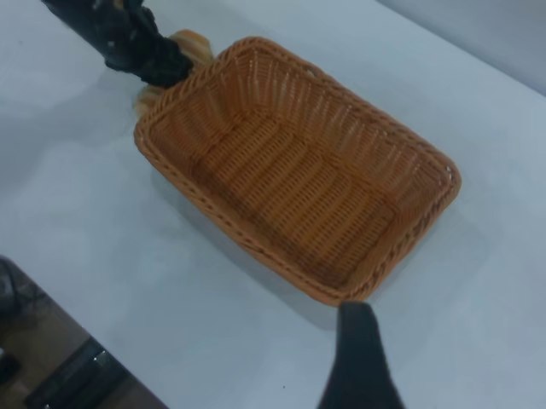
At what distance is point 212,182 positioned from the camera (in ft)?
1.959

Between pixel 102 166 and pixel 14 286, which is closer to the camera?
pixel 102 166

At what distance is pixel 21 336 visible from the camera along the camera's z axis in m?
1.412

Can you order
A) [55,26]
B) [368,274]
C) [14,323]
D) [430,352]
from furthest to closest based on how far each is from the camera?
1. [14,323]
2. [55,26]
3. [430,352]
4. [368,274]

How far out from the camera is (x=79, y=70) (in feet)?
2.251

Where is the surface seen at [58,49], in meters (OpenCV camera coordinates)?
(-0.281, -0.213, 0.701)

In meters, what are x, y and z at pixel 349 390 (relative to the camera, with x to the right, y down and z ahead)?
(0.014, 0.031, 0.088)

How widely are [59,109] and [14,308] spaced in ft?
3.226

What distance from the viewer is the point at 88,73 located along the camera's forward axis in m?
0.683

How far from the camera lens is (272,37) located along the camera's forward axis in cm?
71.0

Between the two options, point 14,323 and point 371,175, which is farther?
point 14,323

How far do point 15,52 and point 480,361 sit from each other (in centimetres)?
68.2

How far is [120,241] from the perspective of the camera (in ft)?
1.901

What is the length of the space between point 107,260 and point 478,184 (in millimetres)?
432

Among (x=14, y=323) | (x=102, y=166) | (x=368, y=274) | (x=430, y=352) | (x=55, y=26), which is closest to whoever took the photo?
(x=368, y=274)

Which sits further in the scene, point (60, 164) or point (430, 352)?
point (60, 164)

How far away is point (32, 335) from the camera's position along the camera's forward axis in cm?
141.3

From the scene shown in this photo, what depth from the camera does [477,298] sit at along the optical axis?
21.72 inches

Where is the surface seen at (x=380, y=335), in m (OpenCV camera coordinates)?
(0.115, 0.130, 0.534)

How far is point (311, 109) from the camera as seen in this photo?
1.947 ft

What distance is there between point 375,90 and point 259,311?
32.5cm

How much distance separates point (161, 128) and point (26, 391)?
3.616 ft
